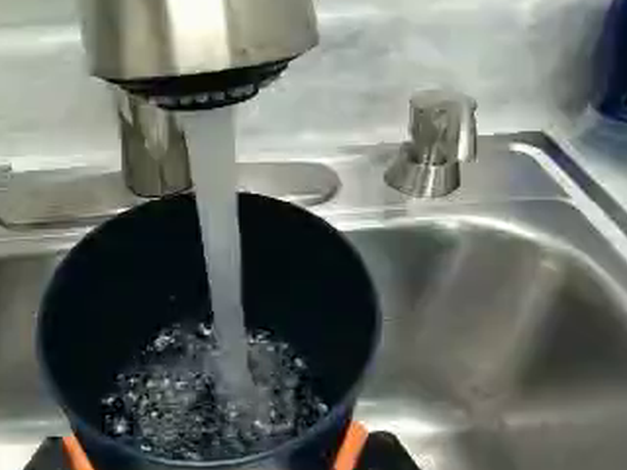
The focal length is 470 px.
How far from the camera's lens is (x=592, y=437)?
12.37 inches

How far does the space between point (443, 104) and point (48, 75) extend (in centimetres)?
29.2

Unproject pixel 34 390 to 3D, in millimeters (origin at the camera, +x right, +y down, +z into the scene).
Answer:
(-249, 136, 367)

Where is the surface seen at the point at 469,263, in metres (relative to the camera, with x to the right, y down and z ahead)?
(0.106, 0.023, 0.361)

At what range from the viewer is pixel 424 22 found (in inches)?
16.22

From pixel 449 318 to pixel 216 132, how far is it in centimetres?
30.6

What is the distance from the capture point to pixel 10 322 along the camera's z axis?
32.8cm

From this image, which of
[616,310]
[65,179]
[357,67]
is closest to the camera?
[616,310]

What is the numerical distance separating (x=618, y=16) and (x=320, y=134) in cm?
21.0

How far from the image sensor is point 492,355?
0.384 metres

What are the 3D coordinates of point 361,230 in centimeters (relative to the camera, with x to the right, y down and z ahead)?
(3.1, -0.2, 34.8)

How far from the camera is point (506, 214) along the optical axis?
1.188ft

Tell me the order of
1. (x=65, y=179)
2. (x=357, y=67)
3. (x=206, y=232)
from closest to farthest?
1. (x=206, y=232)
2. (x=65, y=179)
3. (x=357, y=67)

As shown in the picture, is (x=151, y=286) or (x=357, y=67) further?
(x=357, y=67)

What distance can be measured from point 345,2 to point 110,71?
337 millimetres

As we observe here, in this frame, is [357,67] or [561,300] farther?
[357,67]

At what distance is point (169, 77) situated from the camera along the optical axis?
0.326 ft

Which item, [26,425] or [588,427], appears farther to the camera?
[26,425]

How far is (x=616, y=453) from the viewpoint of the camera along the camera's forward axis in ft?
0.976

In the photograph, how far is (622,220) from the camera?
14.43 inches

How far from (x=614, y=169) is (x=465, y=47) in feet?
0.472

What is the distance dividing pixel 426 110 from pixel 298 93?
113mm

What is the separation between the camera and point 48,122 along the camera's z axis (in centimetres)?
38.1
